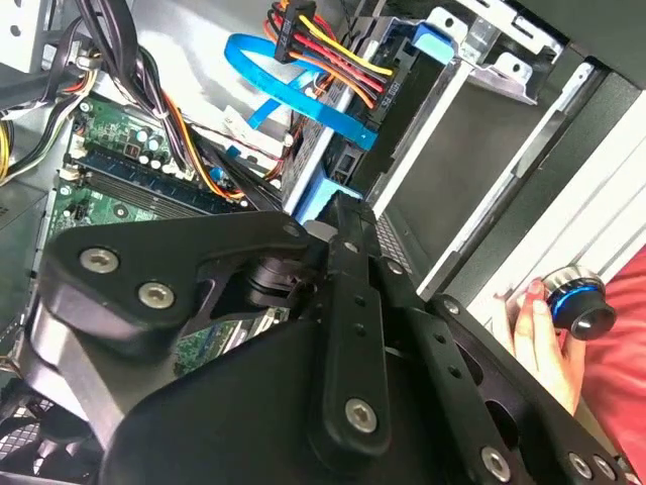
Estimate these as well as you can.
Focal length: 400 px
**Question:** Which one is less deep in the scene, the spot at (431, 321) or the spot at (387, 84)? Use a full sentence.
**Answer:** Of the spot at (431, 321) and the spot at (387, 84), the lower depth value goes to the spot at (431, 321).

**Question:** Looking at this photo, is the spot at (236, 58) or the spot at (70, 444) farther from where the picture was taken? Use a full sentence.
**Answer:** Measured from the camera, the farther of the spot at (236, 58) and the spot at (70, 444) is the spot at (70, 444).

**Question:** Is it more than 200 millimetres from the camera to the spot at (176, 195)?
**Answer:** yes

**Question:** Estimate depth: the spot at (95, 103). A rough figure will do. Use a full sentence.
**Answer:** The distance between the camera and the spot at (95, 103) comes out to 291 millimetres.

**Question:** Report the depth value at the spot at (630, 348). A rough figure will do. Use a full sentence.
**Answer:** Along the camera's viewing axis, the spot at (630, 348) is 541 millimetres out.

**Question:** How far is the spot at (431, 321) from the spot at (95, 103)? A rough figure will do. Use a full sentence.
**Answer:** A string stretched from the spot at (431, 321) to the spot at (95, 103) would measure 298 millimetres.

